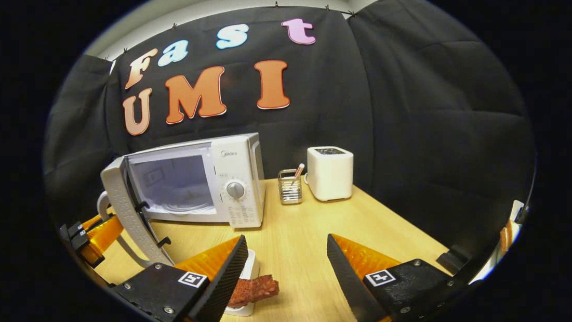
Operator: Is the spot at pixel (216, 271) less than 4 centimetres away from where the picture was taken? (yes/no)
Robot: No.
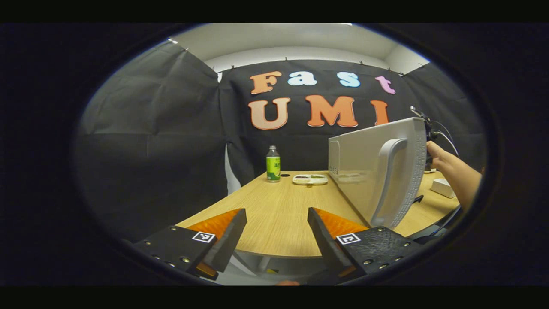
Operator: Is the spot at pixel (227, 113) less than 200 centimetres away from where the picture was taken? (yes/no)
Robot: Yes.
